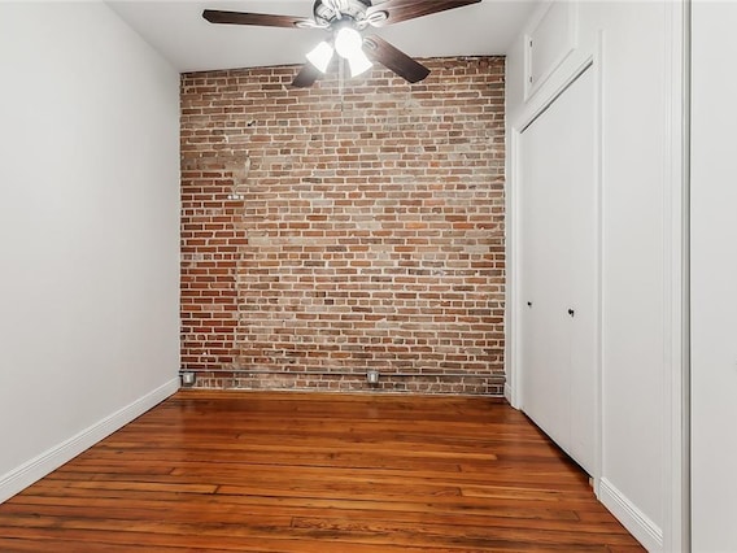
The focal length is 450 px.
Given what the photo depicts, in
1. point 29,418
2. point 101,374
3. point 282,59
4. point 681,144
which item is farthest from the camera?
point 282,59

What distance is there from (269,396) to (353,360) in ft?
2.48

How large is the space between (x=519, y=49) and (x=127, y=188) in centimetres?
295

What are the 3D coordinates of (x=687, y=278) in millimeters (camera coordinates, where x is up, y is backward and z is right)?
(-7, -1581, 1089)

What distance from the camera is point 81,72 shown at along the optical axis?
8.42 ft

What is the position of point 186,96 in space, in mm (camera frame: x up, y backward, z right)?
(1559, -3832, -1585)

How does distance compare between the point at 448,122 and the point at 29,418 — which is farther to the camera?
the point at 448,122

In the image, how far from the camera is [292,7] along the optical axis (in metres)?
2.84

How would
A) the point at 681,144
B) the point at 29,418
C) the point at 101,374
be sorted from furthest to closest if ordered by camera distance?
the point at 101,374, the point at 29,418, the point at 681,144

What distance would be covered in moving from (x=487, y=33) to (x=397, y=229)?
5.12ft

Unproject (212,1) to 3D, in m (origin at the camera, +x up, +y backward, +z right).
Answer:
(1.73, -2.79, -0.99)

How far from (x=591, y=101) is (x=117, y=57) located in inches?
115

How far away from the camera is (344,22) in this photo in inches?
93.1

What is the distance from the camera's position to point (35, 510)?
1.95 m

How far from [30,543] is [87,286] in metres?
1.38

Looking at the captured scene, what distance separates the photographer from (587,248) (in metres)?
2.28

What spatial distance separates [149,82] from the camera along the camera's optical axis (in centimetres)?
335

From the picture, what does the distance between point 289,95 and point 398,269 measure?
1.73 m

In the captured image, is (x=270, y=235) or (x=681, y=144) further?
(x=270, y=235)

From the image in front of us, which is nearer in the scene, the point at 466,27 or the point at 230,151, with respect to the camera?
the point at 466,27

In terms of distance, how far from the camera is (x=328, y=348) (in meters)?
3.78

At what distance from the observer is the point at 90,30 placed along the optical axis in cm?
265

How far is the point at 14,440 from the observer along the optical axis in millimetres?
2075
